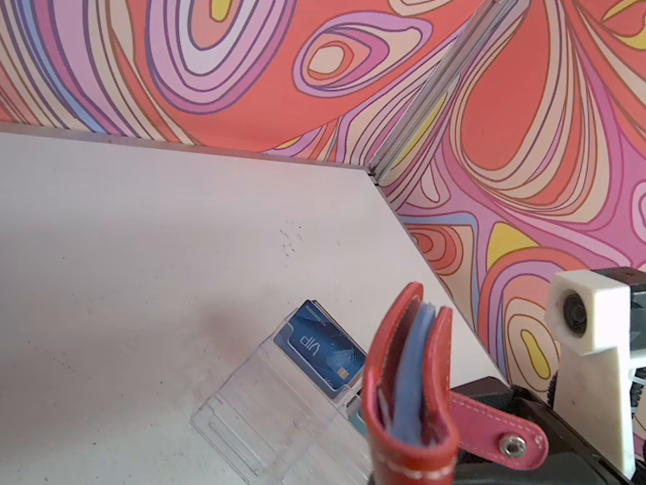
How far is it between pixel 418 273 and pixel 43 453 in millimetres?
586

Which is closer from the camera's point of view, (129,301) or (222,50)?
(129,301)

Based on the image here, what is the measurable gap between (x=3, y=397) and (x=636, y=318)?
1.463 ft

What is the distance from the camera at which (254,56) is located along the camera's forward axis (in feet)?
2.184

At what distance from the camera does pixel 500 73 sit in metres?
0.771

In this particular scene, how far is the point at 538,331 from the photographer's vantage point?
72.2 cm

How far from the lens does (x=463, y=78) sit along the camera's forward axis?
83.4 cm

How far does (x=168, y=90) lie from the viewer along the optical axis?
0.647m

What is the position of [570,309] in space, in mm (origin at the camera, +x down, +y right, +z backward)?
(29, 115, -178)

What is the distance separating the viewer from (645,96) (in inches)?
22.97

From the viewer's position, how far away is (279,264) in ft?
2.042

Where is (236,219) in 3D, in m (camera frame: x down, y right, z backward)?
(-0.029, -0.116, -0.638)

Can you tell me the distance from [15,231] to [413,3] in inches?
24.62

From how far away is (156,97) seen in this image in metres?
0.647

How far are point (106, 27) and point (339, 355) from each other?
0.449 meters

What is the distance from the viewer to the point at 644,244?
0.588 metres

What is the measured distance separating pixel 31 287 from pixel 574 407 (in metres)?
0.465

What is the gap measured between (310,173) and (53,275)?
1.479 ft

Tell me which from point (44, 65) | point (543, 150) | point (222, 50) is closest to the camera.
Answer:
point (44, 65)

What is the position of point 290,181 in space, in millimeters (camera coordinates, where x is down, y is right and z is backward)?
(-99, -50, -768)

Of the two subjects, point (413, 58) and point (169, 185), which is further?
point (413, 58)

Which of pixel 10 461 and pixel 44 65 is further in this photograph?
pixel 44 65

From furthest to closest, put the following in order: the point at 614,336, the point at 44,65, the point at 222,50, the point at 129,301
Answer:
1. the point at 222,50
2. the point at 44,65
3. the point at 129,301
4. the point at 614,336
